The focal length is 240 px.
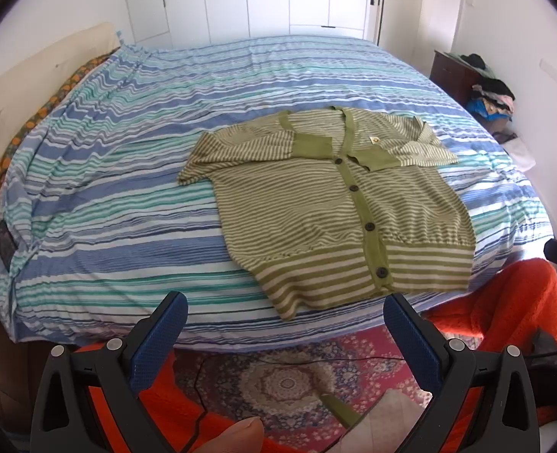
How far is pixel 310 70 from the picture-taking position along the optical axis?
2.571 ft

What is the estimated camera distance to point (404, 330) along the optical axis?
8.5cm

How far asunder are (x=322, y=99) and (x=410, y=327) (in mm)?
678

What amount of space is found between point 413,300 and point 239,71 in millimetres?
1003

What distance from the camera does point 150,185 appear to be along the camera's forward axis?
44.9 centimetres

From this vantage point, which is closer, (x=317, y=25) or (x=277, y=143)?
(x=277, y=143)

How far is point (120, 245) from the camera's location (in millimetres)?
354

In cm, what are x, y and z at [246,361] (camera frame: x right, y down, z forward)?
(-10.4, 42.6, 65.3)

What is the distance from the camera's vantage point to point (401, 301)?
0.096 metres

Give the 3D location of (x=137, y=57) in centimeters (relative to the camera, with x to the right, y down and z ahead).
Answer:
(-81.6, -96.2, 89.7)

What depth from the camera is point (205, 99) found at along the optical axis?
0.668m

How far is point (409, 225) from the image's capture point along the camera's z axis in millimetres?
337

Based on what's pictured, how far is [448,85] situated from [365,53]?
1060mm

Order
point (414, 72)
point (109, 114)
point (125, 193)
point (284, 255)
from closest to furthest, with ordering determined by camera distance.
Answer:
point (284, 255) < point (125, 193) < point (109, 114) < point (414, 72)

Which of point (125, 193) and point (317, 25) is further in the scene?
point (317, 25)

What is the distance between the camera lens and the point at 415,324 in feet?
0.260

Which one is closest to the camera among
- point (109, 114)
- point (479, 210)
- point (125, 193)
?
point (479, 210)

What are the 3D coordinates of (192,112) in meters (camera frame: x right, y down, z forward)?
(-0.265, -0.347, 0.623)

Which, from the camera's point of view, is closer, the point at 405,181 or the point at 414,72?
the point at 405,181

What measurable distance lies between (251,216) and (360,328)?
0.250 m

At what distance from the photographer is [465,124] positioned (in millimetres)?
566

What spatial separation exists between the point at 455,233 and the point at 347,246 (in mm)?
197

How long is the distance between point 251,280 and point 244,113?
0.479 meters
